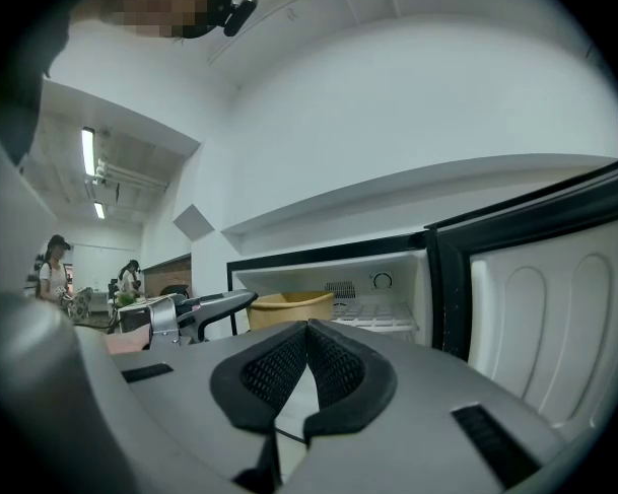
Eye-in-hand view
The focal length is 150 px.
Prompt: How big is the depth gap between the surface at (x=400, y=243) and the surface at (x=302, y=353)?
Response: 8 cm

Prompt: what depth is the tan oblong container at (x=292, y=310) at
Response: 19 cm

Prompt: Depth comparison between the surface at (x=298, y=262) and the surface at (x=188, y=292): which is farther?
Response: The surface at (x=188, y=292)

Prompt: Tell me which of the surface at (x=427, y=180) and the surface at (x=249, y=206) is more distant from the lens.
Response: The surface at (x=249, y=206)

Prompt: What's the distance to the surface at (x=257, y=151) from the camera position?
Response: 75 cm

